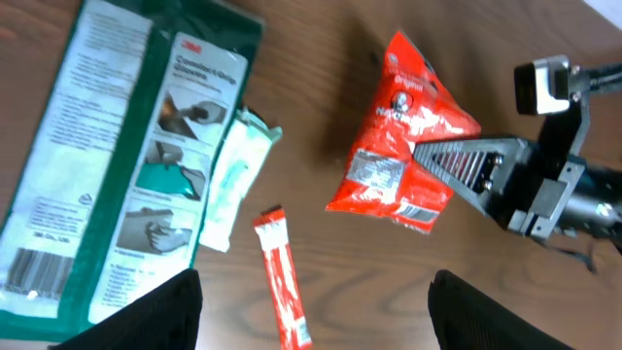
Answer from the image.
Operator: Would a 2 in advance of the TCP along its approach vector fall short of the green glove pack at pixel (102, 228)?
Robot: yes
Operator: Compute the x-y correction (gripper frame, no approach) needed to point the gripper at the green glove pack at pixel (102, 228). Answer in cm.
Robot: left: 15.9 cm, down: 6.9 cm
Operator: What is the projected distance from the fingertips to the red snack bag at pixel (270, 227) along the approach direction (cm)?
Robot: ~19.2 cm
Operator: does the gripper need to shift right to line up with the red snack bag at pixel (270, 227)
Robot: no
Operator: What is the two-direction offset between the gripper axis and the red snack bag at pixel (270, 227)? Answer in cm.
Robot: left: 4.2 cm, down: 11.6 cm
